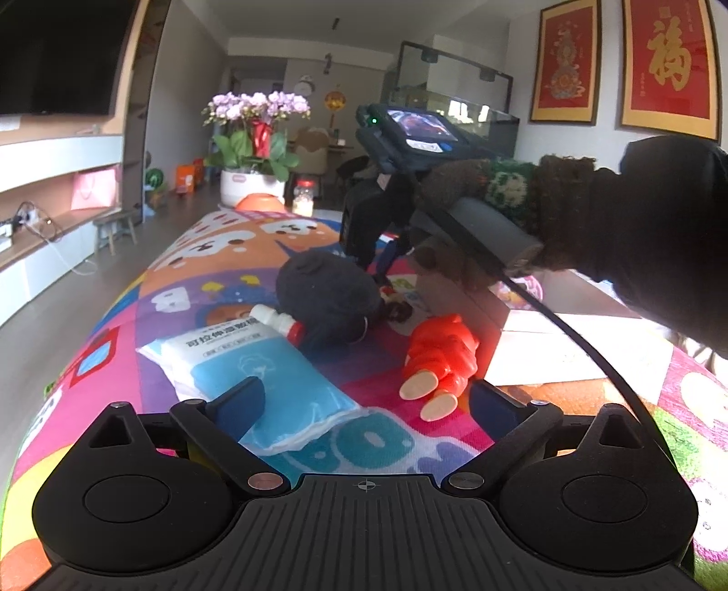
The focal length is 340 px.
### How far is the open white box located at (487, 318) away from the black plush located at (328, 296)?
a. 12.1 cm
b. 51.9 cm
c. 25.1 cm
a

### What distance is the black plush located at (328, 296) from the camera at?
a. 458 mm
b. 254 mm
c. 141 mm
b

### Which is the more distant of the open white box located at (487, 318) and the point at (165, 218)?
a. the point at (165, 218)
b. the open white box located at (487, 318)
a

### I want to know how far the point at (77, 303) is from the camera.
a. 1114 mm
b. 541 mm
a

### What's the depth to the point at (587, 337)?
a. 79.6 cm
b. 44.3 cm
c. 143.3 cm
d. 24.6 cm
d

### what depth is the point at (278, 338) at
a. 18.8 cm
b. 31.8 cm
a

